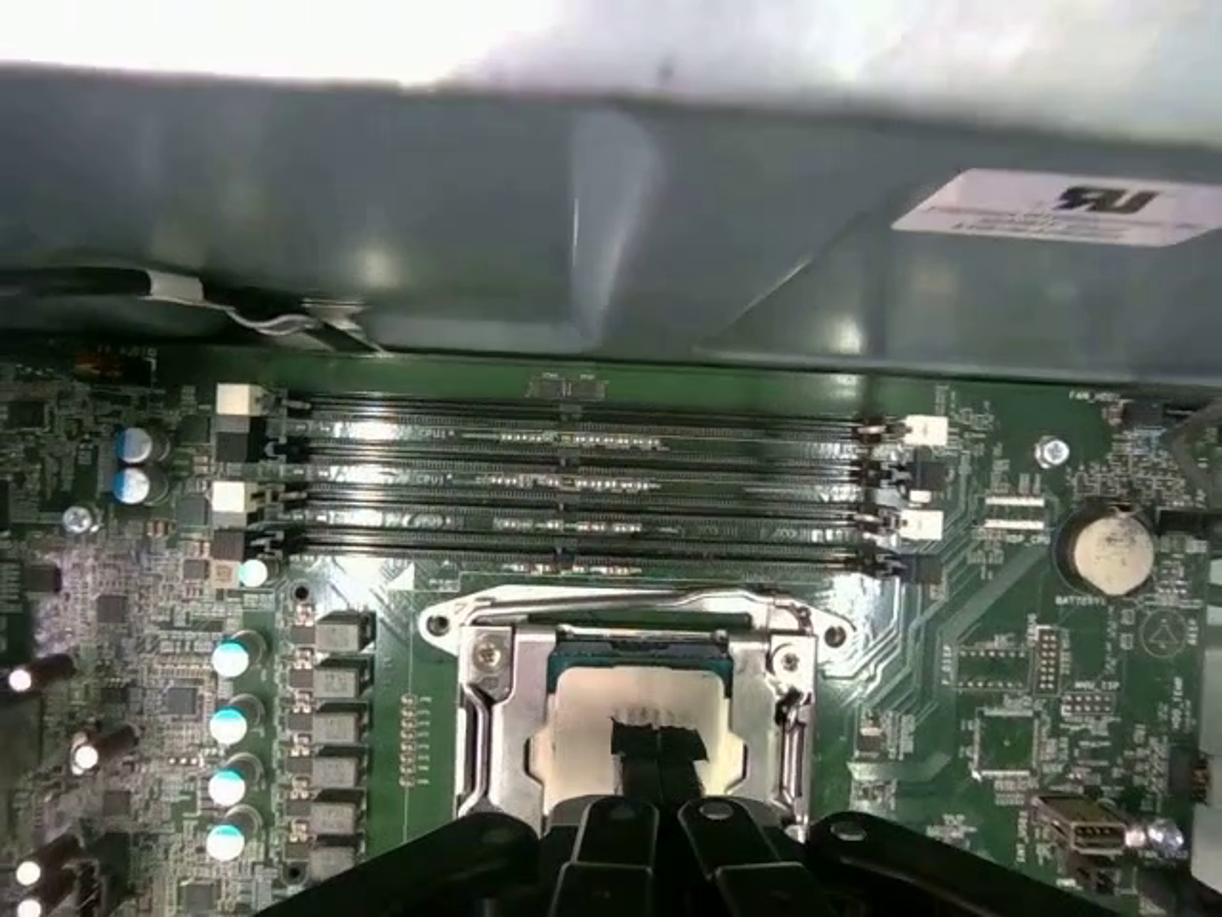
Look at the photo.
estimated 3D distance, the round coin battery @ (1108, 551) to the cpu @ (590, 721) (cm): 13.1
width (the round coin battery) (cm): 2.4
